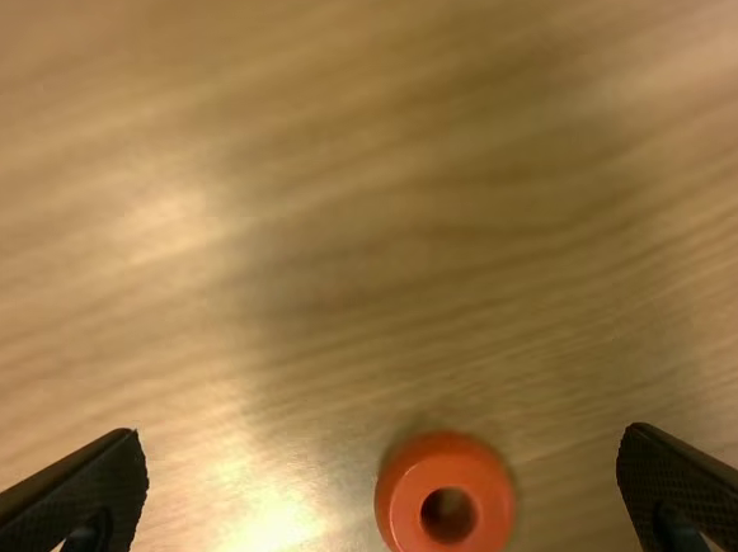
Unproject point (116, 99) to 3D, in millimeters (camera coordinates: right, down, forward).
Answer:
(-91, -64, 178)

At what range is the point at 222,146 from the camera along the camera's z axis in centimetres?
17.7

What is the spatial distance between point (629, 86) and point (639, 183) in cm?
3.6

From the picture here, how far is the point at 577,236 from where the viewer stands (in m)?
0.177

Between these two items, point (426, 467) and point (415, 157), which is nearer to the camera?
point (426, 467)

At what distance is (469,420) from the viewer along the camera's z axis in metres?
0.172

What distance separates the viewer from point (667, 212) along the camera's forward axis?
177 mm

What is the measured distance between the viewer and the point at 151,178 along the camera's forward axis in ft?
0.579

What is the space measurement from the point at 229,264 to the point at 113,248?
4.1 centimetres

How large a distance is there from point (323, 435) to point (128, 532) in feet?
0.325

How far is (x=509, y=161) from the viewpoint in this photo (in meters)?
0.178

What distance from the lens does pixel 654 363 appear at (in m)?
0.174

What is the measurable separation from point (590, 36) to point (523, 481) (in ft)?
0.535

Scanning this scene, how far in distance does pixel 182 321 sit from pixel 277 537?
0.266ft

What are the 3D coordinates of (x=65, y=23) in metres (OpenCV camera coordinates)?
(-0.110, -0.092, 0.179)

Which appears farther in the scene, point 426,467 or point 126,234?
point 126,234

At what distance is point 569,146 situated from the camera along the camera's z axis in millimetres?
179

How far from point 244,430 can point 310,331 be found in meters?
0.041

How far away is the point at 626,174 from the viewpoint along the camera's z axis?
17.8 centimetres

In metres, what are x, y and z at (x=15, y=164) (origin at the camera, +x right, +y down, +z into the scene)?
(-0.126, -0.040, 0.176)

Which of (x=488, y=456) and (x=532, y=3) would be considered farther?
(x=532, y=3)
